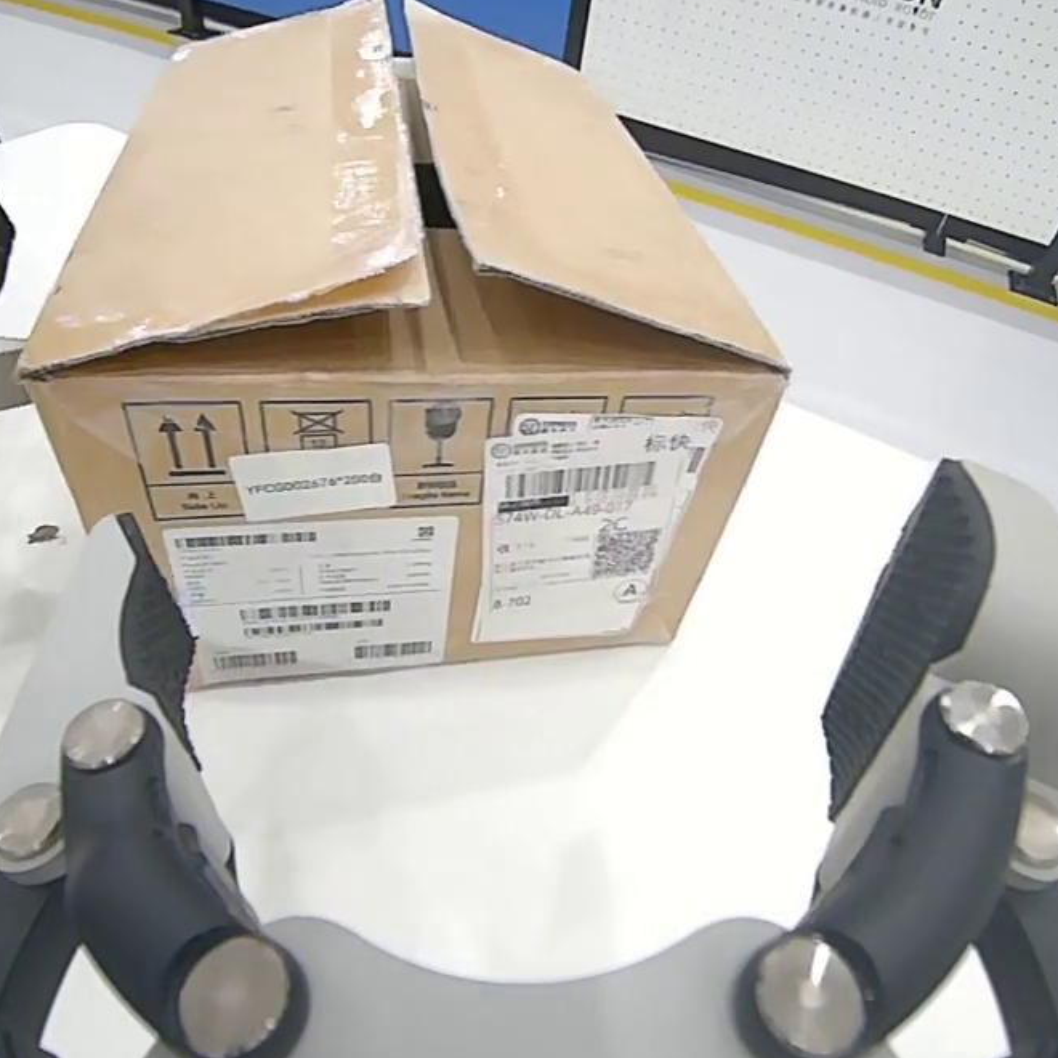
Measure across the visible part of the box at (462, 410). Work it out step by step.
Real size ≈ 26.0 cm
Edges: (82, 233), (721, 531)
Size in the image = √((721 - 82)² + (531 - 233)²) = 705 px
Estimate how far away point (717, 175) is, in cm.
230.1
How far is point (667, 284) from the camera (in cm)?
27.3
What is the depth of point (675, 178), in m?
2.234
